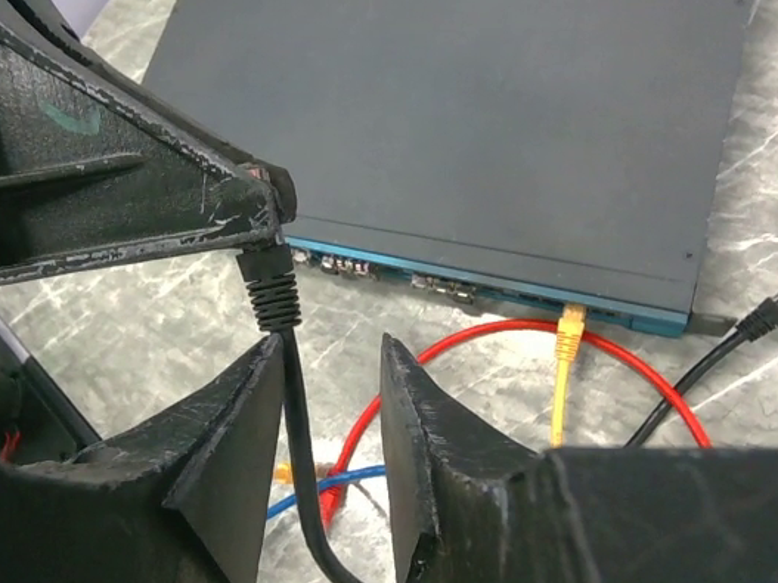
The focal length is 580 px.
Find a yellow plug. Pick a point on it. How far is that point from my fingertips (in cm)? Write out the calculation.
Where the fingertips would meet: at (328, 352), depth ~ 14.9 cm
Yellow plug: at (572, 319), depth ~ 32.0 cm
Ahead = object depth - fingertip depth = 32.0 - 14.9 = 17.1 cm
Right of the fingertips ~ 12.9 cm
Down from the fingertips ~ 0.3 cm
Straight-line distance = sqrt(ahead**2 + right**2 + down**2) = sqrt(17.1**2 + 12.9**2 + 0.3**2) = 21.4 cm
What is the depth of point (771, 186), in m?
0.329
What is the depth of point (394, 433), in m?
0.104
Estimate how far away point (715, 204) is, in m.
0.338
